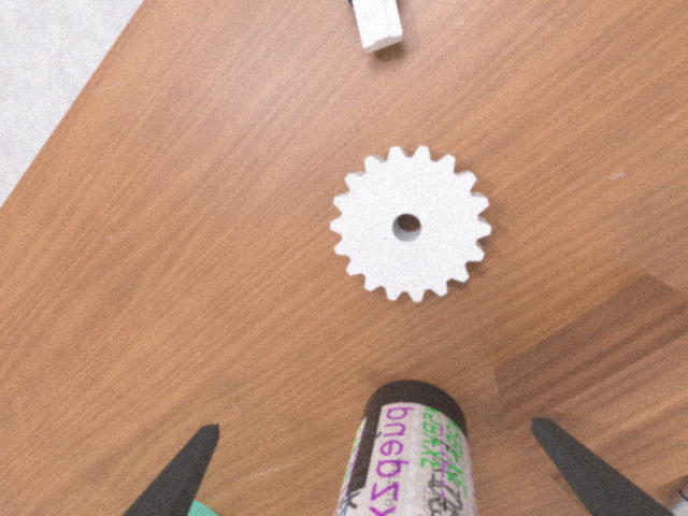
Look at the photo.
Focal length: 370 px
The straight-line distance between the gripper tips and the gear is 5 cm.
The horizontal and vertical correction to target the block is 6 cm to the right and 1 cm up.
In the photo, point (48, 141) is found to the left of the gripper.
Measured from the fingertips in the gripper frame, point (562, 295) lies 7 cm to the right, 3 cm up and 3 cm forward.
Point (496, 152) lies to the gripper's right.
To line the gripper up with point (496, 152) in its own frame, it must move 7 cm up.
